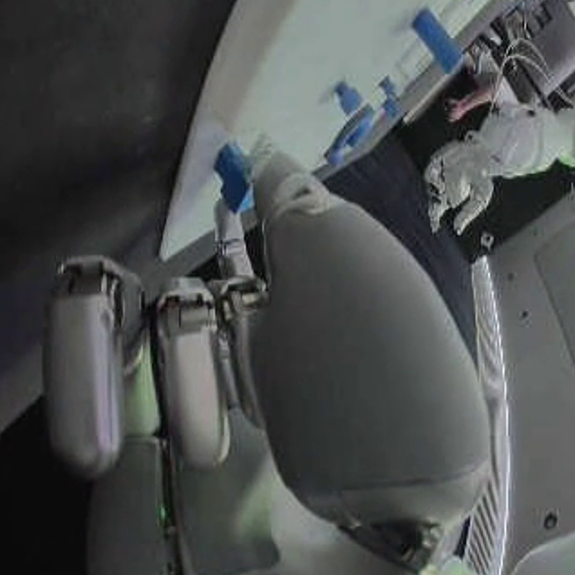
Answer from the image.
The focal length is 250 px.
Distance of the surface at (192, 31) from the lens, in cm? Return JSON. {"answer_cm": 5.6}
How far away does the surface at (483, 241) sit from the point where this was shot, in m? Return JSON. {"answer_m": 2.494}
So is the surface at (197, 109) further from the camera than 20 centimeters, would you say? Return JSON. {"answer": false}
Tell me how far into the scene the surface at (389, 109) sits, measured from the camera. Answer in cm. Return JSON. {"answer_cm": 29.9}
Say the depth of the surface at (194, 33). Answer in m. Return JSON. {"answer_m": 0.057}
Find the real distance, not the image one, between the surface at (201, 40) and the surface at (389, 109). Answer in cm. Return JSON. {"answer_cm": 33.0}
